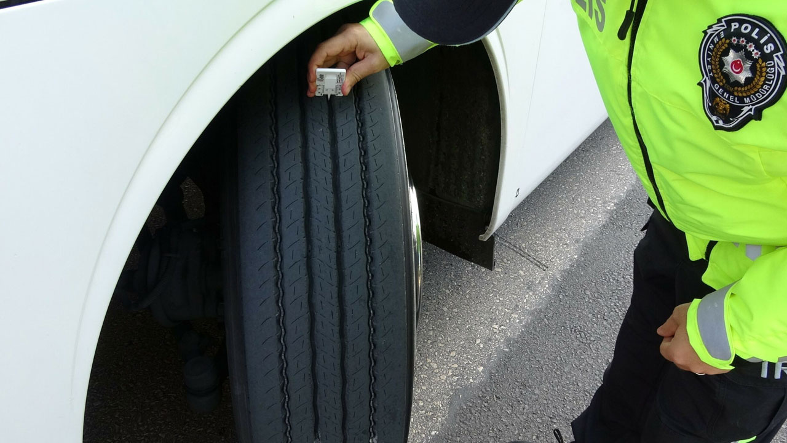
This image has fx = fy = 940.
How wide does the hand have to open to take the police badge emblem at 741,70?

~7.7 centimeters

camera to the police badge emblem at 741,70 distance pls

~85.3 centimeters

